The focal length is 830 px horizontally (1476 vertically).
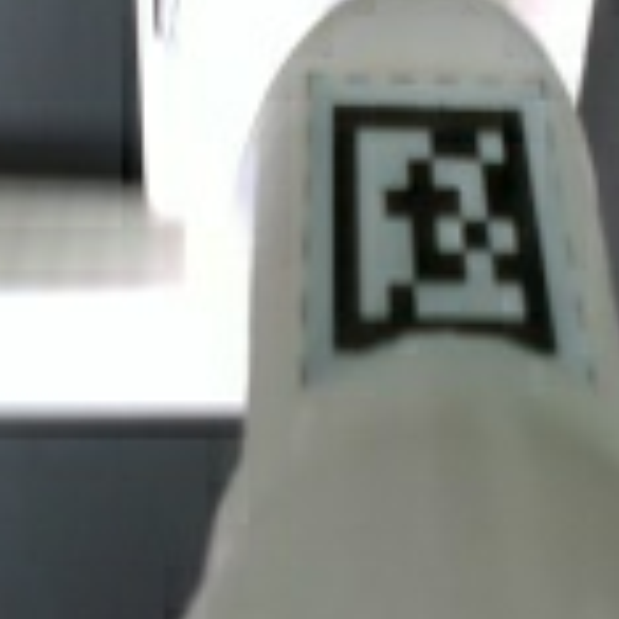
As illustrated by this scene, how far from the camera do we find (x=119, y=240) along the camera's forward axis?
21.7cm

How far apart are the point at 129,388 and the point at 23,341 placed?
26 millimetres

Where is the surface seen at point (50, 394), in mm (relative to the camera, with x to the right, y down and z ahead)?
(-67, 12, 224)

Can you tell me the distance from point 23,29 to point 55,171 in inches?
0.95

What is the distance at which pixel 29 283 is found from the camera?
0.21 meters

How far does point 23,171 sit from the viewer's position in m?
0.24

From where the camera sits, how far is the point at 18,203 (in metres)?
0.23

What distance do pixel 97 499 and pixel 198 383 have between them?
0.07 metres

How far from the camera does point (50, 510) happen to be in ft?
0.92

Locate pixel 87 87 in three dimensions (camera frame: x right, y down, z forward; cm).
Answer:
(-5.9, -3.3, 22.8)

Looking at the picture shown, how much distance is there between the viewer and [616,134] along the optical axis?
241 mm

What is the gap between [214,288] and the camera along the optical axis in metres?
0.21

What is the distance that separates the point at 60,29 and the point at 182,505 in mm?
101

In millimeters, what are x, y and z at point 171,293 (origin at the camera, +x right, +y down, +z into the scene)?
(-35, -2, 215)

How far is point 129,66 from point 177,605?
12.0 cm

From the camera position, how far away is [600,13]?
0.23 m

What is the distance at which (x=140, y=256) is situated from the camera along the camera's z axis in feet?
0.70
